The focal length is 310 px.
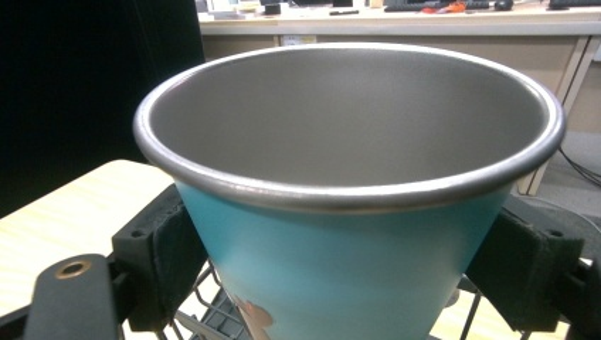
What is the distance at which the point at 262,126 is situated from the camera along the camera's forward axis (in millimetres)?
113

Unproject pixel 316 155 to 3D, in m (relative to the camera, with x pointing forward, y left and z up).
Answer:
(0.129, -0.007, 0.006)

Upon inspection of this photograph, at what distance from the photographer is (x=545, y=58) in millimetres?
1162

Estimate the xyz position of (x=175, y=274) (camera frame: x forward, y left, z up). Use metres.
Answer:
(0.074, 0.030, -0.025)

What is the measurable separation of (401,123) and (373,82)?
0.057 feet

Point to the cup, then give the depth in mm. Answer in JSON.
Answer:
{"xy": [355, 234], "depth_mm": 45}

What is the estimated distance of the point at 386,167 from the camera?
0.12 metres

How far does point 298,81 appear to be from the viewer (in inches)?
4.48

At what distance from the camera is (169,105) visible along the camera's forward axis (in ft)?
0.25

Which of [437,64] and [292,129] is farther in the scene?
[292,129]

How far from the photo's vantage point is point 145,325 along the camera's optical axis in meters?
0.07

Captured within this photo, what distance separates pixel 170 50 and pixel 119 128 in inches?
13.70

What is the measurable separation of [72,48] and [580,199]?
211.1 cm

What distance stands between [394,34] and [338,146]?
136.1cm

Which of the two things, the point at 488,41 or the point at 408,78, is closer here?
the point at 408,78

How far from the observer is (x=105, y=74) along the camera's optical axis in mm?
1029

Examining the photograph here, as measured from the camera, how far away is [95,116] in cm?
102.1

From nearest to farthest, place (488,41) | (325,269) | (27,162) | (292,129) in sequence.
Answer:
(325,269) → (292,129) → (27,162) → (488,41)
